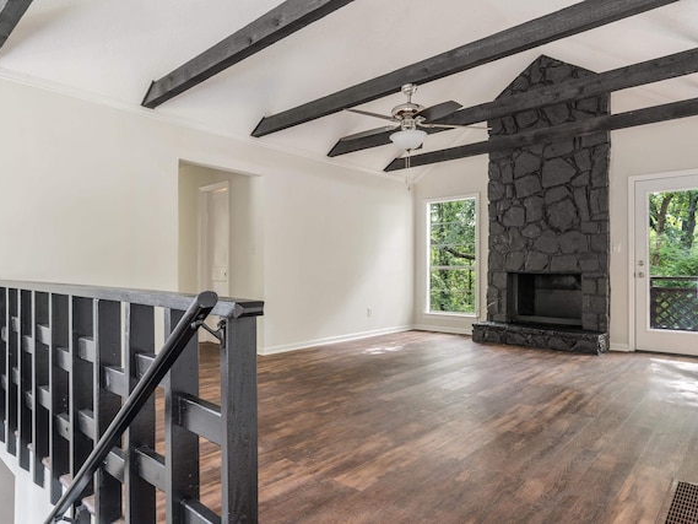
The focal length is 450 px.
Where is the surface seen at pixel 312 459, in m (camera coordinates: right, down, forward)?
(-0.21, 1.11, 2.54)

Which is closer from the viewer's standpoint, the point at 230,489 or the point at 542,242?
the point at 230,489

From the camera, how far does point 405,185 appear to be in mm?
7769

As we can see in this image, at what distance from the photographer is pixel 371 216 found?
7.10 m

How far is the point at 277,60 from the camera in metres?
4.57

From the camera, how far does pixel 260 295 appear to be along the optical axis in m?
5.63

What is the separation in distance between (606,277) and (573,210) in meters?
0.97

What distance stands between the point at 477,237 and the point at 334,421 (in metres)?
4.76

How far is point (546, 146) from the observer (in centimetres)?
629

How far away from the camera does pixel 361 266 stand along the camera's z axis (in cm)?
692

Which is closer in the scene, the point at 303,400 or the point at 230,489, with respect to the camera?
the point at 230,489

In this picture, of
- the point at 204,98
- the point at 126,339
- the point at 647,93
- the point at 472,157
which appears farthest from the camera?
the point at 472,157

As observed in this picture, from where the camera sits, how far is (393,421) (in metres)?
3.17

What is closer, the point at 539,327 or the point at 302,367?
the point at 302,367

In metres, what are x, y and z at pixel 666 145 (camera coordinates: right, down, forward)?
(3.89, -1.43, 5.59)

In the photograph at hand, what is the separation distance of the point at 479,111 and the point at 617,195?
235 cm

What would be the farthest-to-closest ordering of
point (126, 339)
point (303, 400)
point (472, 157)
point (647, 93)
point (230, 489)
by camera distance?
point (472, 157), point (647, 93), point (303, 400), point (126, 339), point (230, 489)

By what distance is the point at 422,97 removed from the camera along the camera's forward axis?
19.6ft

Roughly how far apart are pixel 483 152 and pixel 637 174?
190 cm

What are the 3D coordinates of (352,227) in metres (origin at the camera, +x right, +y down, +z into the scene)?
(0.05, -0.51, 6.79)

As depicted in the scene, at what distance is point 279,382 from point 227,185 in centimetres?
302

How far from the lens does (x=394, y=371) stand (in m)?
4.72

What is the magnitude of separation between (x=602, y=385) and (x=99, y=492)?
13.4 ft
